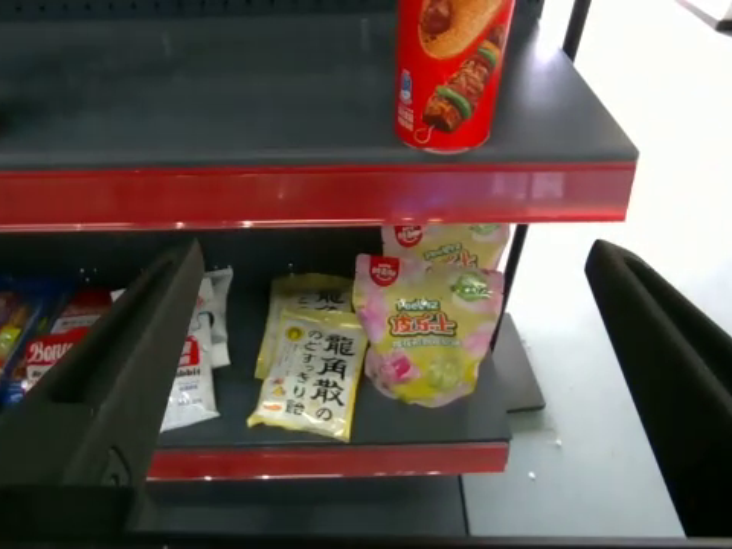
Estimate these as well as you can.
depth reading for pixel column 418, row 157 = 0.33 m
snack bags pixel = column 310, row 374
